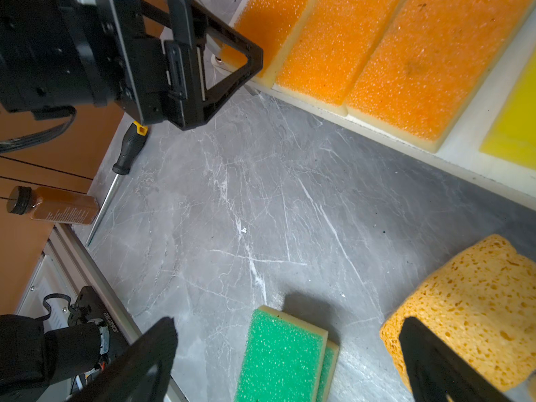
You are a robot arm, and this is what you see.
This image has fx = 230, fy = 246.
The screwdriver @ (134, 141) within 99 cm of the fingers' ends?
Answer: Yes.
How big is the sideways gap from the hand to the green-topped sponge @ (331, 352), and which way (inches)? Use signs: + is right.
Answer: 1.5
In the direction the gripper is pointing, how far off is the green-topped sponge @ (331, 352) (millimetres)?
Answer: 60
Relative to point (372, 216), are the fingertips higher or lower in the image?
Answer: Lower.
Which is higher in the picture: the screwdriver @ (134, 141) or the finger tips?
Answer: The screwdriver @ (134, 141).
